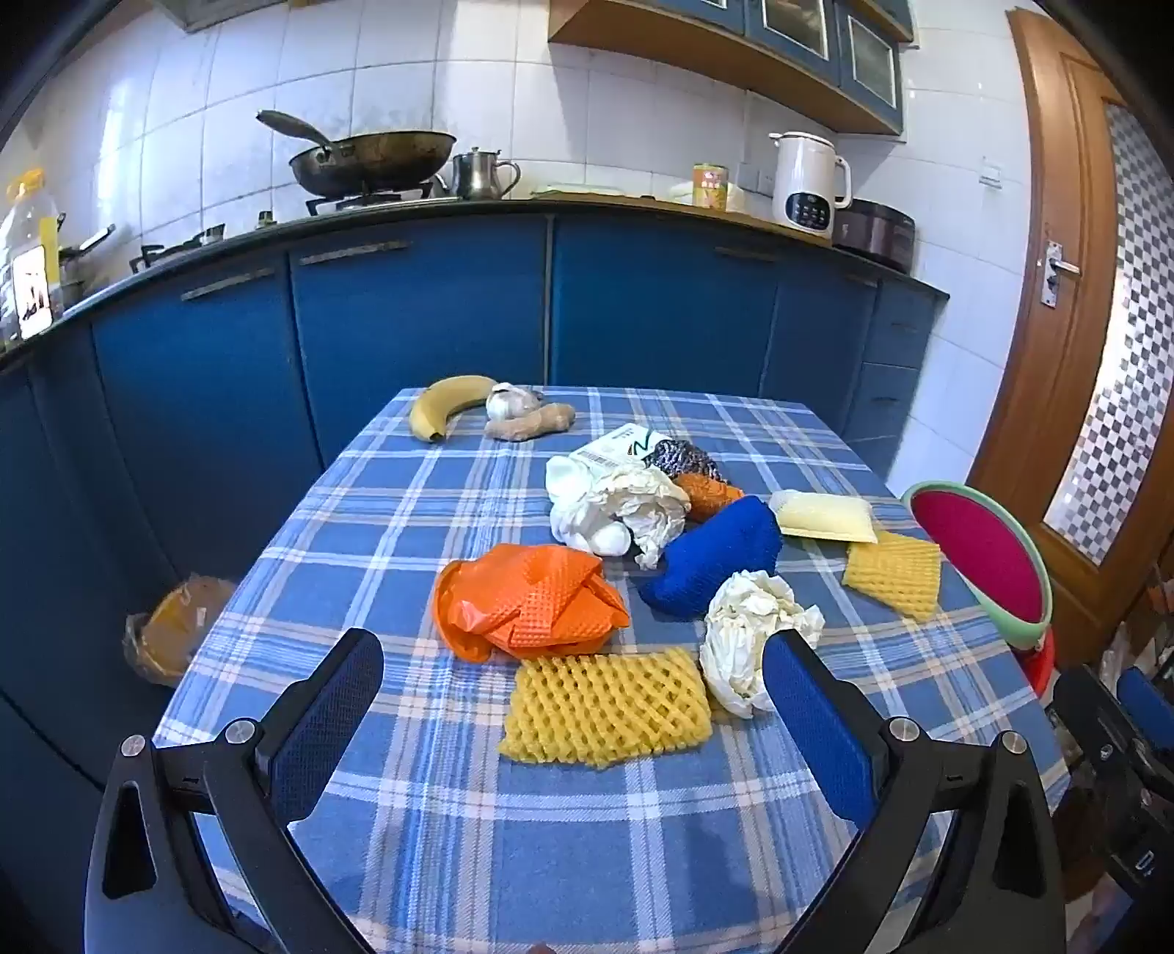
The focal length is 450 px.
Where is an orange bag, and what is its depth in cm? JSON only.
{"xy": [523, 601], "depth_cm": 20.4}
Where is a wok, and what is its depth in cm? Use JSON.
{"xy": [376, 160], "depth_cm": 54.0}
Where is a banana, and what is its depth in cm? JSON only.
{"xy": [450, 395], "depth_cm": 46.8}
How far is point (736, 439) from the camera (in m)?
0.453
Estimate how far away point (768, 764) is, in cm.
17.2
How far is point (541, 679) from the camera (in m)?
0.199
